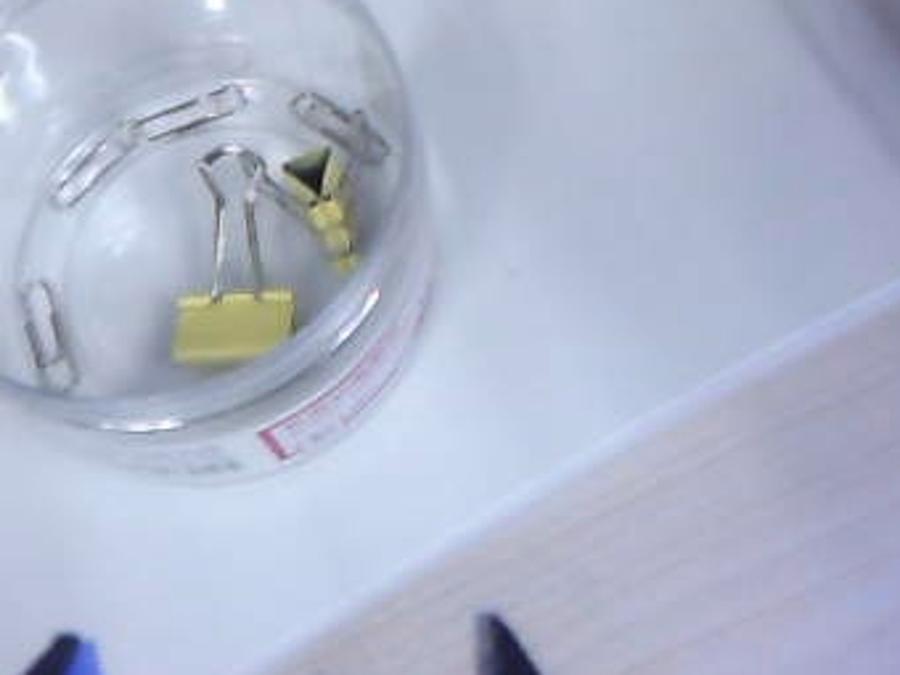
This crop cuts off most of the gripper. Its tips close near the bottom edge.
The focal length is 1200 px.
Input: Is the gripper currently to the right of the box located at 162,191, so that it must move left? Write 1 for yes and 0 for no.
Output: 1
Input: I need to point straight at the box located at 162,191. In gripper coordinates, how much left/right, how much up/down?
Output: left: 5.0cm, down: 6.2cm
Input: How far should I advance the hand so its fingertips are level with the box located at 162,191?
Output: 18.4cm
